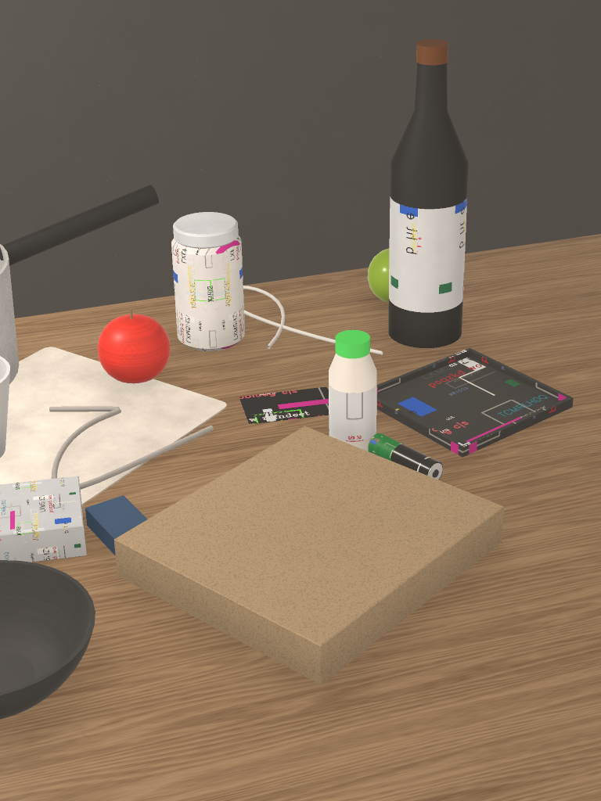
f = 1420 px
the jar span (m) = 0.14
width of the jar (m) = 0.07
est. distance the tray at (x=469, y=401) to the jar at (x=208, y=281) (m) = 0.28
